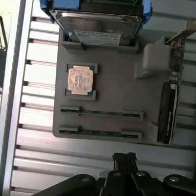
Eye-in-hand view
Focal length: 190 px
How far away from the viewer does the hard drive near <97, 23> sit, in cm? A rough figure will do.
It's about 22 centimetres away.
How far away from the viewer does the point at <108, 27> sit, in cm? A rough figure will do.
It's about 23 centimetres away.
How far away from the viewer does the bench near <55, 165> sit, in cm? A rough figure will do.
It's about 37 centimetres away.
How far away from the viewer does the gray parts tray near <119, 80> sit, in cm? A rough figure will do.
It's about 35 centimetres away.
How far away from the viewer does the point at <51, 112> sit, in cm? A rough figure will do.
It's about 36 centimetres away.
How far away from the viewer does the processor near <80, 79> sit, in cm? A rough figure will do.
It's about 34 centimetres away.
how far away is the point at <3, 179> from the camera in this shot
I need it in cm. A rough figure will do.
That's 38 centimetres.
